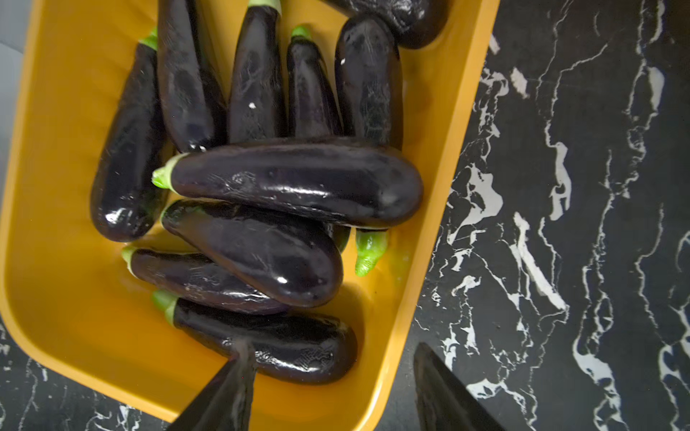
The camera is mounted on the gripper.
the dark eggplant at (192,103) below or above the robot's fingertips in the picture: above
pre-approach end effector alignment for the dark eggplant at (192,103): 4 inches left, 3 inches up
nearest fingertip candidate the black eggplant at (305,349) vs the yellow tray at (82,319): the black eggplant
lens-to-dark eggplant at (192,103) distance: 7 inches
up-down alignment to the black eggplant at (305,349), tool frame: 2 inches down
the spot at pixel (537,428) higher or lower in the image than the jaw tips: lower
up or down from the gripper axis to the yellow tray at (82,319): down
